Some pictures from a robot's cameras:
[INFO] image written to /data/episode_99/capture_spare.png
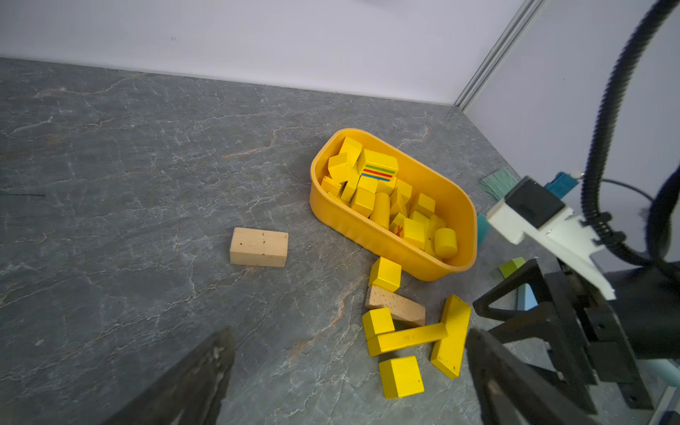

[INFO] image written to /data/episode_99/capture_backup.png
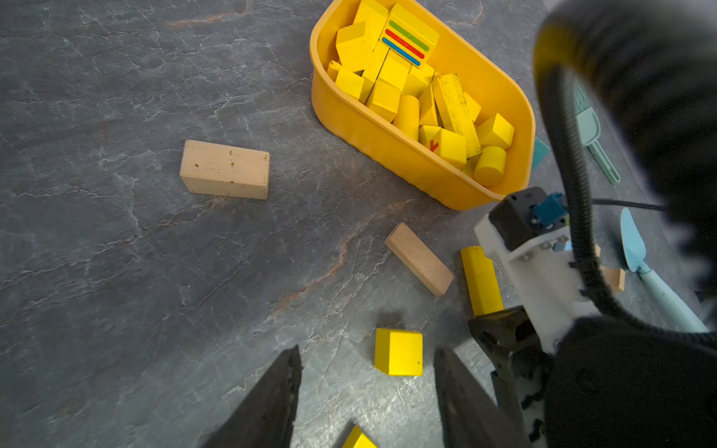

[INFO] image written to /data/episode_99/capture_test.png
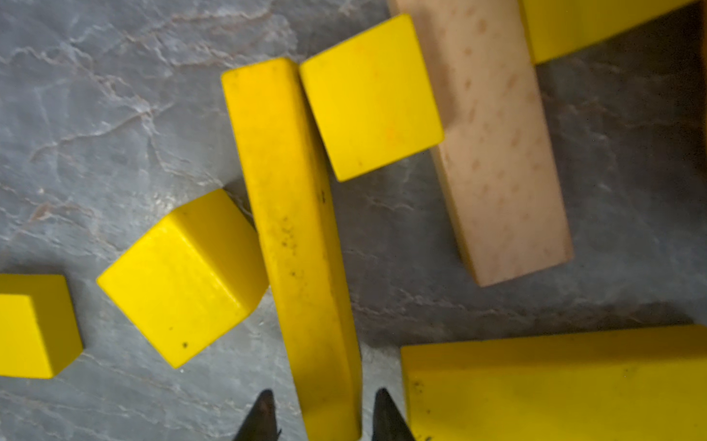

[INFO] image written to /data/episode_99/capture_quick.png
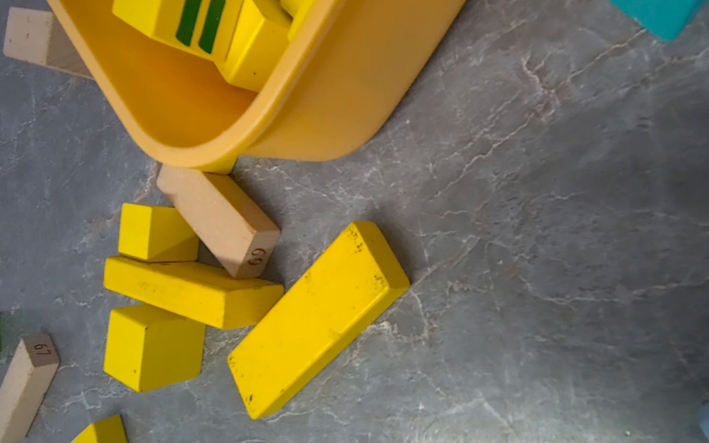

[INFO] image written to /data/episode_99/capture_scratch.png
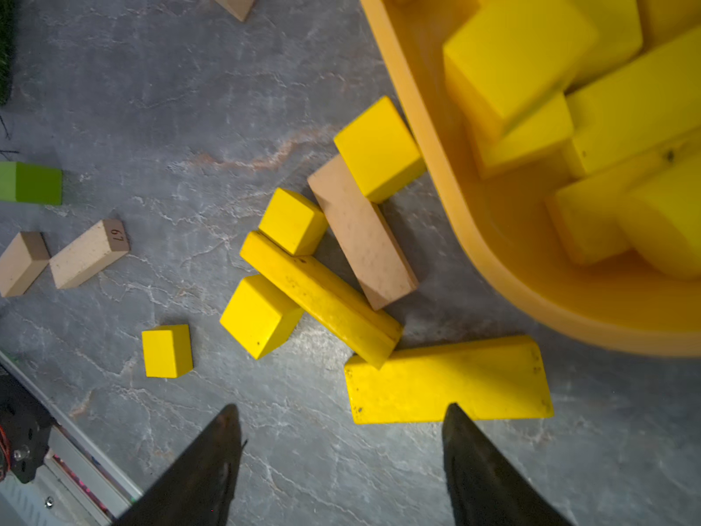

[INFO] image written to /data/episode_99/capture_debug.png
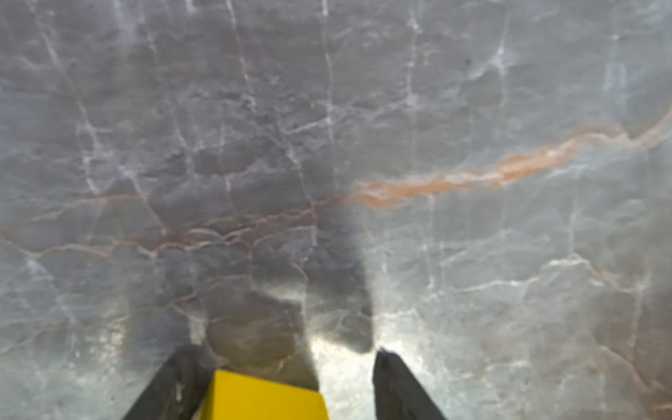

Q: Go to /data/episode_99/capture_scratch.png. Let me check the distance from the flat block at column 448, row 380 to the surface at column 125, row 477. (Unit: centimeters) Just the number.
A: 27.6
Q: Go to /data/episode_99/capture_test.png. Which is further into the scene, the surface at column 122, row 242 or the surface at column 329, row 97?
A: surface at column 122, row 242
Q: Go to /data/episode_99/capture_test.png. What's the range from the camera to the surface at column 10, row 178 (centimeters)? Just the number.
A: 9.9
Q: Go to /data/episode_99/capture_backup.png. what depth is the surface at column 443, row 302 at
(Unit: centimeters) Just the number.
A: 26.0
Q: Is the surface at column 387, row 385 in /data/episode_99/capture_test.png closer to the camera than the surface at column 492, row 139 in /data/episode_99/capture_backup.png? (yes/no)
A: yes
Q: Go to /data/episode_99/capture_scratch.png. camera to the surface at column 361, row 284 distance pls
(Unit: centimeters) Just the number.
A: 15.1
